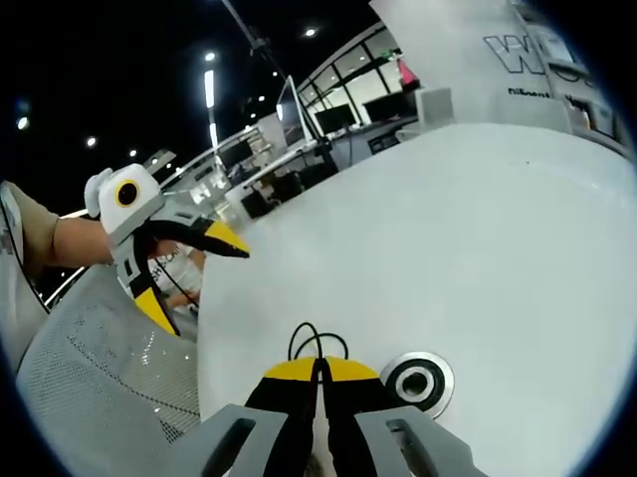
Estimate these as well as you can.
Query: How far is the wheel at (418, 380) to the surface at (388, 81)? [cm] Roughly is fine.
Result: That's roughly 337 centimetres.
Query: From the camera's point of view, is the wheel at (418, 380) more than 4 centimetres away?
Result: yes
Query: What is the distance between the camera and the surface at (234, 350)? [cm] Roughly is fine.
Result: 18 centimetres from the camera.
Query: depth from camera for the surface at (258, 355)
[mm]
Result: About 166 millimetres.
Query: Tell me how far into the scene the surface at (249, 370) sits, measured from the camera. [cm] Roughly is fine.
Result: The depth is 16 centimetres.
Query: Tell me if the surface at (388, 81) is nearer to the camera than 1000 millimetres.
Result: no
